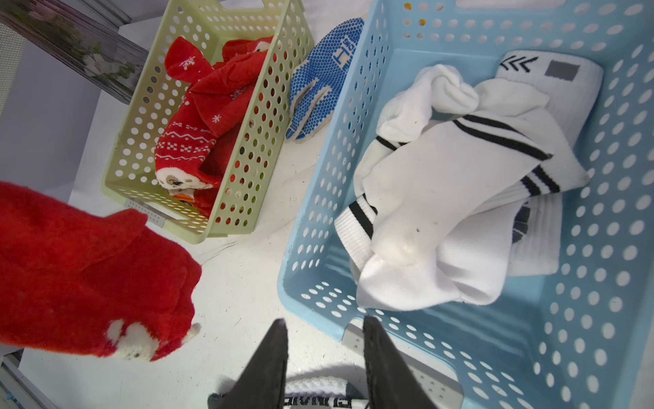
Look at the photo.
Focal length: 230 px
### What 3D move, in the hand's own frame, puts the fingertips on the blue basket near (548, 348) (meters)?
0.167 meters right; 0.081 meters down; 0.045 meters forward.

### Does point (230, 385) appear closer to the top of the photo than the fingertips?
No.

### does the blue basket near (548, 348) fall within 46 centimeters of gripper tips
Yes.

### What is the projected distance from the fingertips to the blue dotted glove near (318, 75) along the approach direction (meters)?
0.278 meters.

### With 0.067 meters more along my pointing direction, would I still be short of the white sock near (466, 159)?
Yes.

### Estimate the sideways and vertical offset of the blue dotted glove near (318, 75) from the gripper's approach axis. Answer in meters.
0.008 meters left; 0.089 meters up.

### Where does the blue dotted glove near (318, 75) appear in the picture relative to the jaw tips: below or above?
Above.

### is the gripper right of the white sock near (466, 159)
No.

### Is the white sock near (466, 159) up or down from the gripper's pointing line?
Up.

